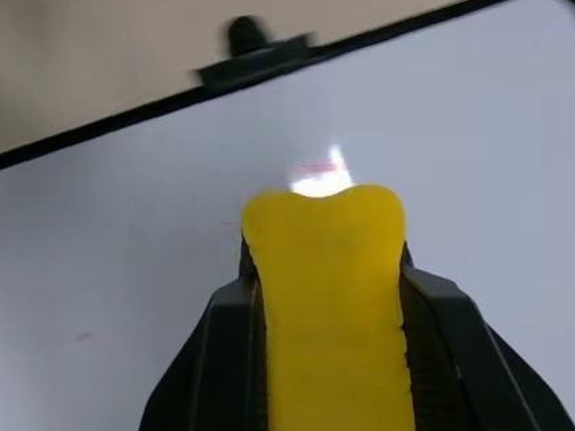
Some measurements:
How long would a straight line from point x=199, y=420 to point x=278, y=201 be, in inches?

1.9 inches.

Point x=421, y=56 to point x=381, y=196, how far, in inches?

2.0 inches.

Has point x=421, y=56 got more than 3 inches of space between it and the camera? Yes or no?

Yes.

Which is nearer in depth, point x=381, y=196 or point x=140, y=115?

Point x=381, y=196.

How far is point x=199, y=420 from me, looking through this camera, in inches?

2.4 inches.

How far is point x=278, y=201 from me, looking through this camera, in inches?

4.0 inches.

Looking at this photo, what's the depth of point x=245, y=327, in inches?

2.9 inches.

